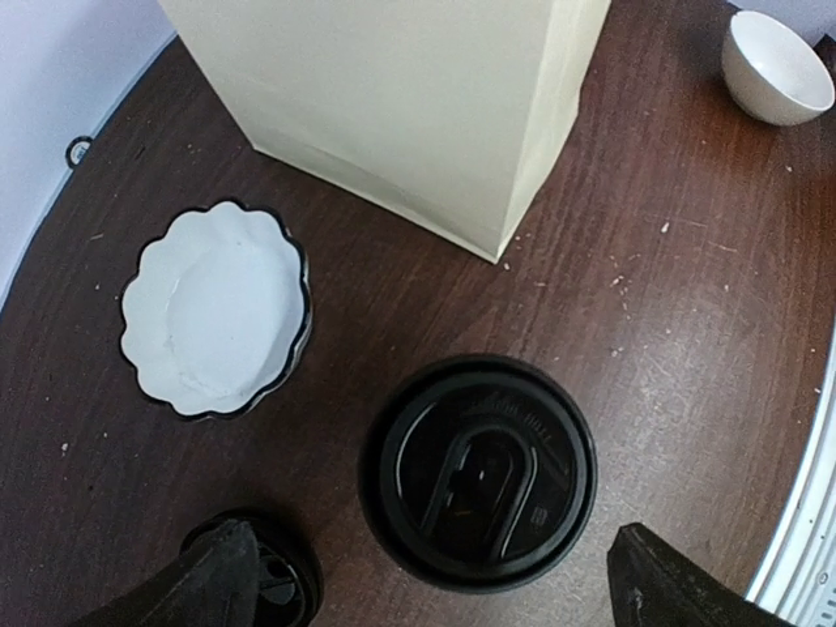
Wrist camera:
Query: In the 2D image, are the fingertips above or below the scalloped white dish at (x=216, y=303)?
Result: Below.
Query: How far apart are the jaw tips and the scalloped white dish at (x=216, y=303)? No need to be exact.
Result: 25 centimeters.
